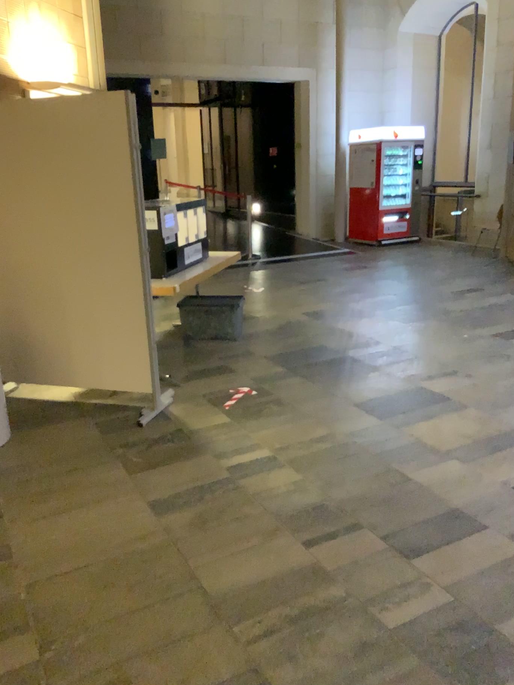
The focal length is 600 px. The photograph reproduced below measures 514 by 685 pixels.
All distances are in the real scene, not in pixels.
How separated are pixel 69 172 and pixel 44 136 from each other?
26 cm

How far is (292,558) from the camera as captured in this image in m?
2.40

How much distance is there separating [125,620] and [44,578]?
43 cm

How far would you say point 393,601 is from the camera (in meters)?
2.15

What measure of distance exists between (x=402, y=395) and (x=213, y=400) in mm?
1255

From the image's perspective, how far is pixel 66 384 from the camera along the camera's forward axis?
405 centimetres

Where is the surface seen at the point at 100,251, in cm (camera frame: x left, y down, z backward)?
(96, -55, -367)

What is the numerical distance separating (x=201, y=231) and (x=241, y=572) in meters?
3.15

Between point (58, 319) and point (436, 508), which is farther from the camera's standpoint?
point (58, 319)

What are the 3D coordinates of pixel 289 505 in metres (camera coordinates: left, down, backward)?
(-0.15, 0.75, -2.78)

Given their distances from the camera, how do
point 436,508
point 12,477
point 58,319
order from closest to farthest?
point 436,508
point 12,477
point 58,319

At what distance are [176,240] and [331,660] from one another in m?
3.45

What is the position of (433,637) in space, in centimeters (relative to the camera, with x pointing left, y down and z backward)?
(-58, 97, -198)

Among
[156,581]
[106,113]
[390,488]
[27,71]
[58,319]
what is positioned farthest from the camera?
[27,71]

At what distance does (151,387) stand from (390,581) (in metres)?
2.11

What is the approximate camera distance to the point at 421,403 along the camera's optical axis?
12.7ft

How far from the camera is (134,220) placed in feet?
11.6

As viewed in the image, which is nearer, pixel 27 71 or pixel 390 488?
pixel 390 488

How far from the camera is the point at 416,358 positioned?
15.4 ft

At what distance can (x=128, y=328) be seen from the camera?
12.3 ft

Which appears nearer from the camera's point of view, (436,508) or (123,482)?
(436,508)

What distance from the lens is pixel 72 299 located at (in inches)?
151

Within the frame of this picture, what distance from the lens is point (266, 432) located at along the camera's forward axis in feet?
11.7
